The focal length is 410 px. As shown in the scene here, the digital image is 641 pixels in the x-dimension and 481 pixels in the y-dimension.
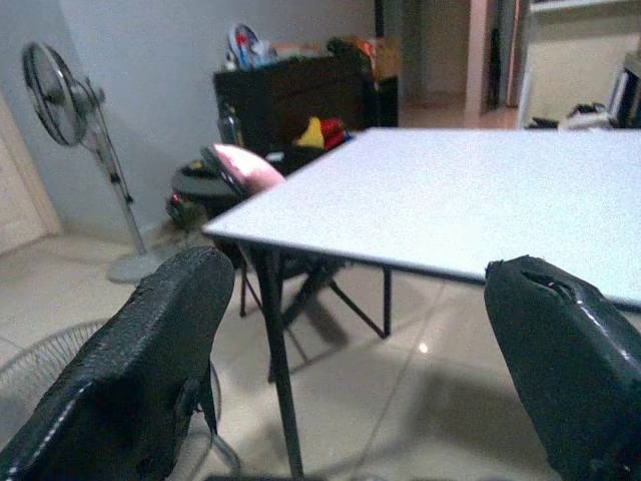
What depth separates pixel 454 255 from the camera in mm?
469

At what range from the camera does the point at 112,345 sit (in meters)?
0.06

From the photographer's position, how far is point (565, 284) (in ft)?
0.25

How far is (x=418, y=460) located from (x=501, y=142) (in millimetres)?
689

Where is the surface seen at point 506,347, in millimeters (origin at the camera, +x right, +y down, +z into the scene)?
(40, 23, 89)

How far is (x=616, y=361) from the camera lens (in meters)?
0.06

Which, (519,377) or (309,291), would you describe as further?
(309,291)

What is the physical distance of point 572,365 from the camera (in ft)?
0.22

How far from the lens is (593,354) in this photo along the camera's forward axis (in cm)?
6.4

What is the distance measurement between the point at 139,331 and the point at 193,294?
1.4 cm

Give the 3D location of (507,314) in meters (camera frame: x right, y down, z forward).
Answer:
(0.040, 0.016, 0.087)

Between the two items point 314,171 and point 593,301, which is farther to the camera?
point 314,171

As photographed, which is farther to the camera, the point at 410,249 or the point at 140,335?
the point at 410,249

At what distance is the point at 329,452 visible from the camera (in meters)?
0.89

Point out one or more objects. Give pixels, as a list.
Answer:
- dark cabinet [291,94]

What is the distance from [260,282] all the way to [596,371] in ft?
1.93

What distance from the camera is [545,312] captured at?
0.244 feet
